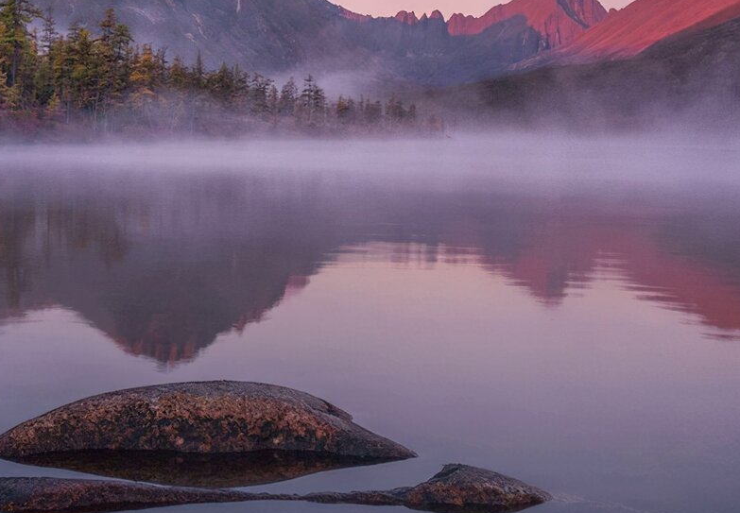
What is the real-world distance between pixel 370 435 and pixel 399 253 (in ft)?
70.1

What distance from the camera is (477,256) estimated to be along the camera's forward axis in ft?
109

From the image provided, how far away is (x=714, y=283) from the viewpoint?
93.9 ft

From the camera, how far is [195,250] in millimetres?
31914

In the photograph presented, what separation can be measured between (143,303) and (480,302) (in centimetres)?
865

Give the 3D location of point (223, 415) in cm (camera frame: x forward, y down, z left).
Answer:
(1167, 203, 188)

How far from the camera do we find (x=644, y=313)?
23.1 metres

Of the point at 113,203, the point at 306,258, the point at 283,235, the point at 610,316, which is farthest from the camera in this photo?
the point at 113,203

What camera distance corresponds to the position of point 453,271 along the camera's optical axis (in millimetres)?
29361

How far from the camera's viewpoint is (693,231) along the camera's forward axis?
44318 mm

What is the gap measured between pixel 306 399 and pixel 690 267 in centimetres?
2277

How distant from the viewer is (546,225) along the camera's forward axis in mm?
45152

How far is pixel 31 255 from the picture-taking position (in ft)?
95.0

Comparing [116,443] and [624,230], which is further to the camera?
[624,230]

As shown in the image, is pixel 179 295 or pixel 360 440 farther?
pixel 179 295

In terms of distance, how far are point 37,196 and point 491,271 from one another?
1257 inches

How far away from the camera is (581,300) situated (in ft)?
81.2

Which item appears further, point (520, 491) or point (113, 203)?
point (113, 203)

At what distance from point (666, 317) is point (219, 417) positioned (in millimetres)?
14236

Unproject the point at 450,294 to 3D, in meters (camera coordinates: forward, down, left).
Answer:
(25.17, 1.02, -2.17)

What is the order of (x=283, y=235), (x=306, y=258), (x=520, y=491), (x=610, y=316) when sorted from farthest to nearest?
(x=283, y=235) > (x=306, y=258) > (x=610, y=316) > (x=520, y=491)

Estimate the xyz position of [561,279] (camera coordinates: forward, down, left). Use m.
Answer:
(28.48, 0.68, -5.85)

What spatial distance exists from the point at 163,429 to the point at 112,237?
24.4m
